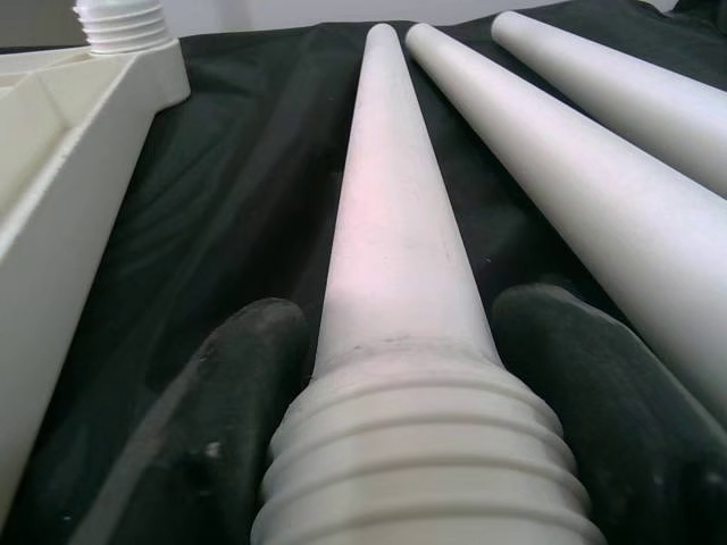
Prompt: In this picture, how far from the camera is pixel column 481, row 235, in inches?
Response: 6.3 inches

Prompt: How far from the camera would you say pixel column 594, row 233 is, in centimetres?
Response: 12.7 centimetres

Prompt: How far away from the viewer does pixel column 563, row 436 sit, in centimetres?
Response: 6.6 centimetres

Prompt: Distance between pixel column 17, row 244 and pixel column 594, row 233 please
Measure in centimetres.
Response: 15.5 centimetres

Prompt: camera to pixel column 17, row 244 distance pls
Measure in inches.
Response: 4.6 inches

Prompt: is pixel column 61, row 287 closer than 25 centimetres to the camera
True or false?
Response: true

